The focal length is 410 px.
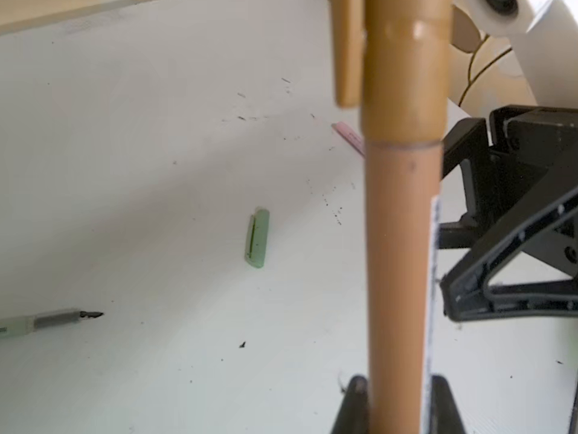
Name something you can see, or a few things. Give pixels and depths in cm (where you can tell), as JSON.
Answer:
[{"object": "brown pen", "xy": [400, 278]}, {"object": "counter", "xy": [70, 182], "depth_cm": 42.2}]

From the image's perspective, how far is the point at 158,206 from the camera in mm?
425

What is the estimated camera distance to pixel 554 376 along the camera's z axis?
1.312 feet

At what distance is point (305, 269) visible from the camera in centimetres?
41.7

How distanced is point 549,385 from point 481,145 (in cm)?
34.2

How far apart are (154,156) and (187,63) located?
0.480ft

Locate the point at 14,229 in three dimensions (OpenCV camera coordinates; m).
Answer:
(-0.206, 0.005, 0.392)

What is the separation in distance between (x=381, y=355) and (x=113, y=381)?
0.325 m

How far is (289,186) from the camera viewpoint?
18.34 inches

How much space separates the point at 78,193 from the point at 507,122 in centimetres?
37.3

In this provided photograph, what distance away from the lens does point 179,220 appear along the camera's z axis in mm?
421

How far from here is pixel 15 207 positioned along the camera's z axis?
1.319 ft

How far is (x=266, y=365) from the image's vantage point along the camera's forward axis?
1.198 feet

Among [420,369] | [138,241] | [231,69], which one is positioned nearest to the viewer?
[420,369]

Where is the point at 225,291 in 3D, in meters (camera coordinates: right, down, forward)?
(-0.050, 0.059, 0.393)

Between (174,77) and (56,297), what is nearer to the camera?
(56,297)

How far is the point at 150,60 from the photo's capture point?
524 millimetres

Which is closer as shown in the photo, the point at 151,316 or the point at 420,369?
the point at 420,369
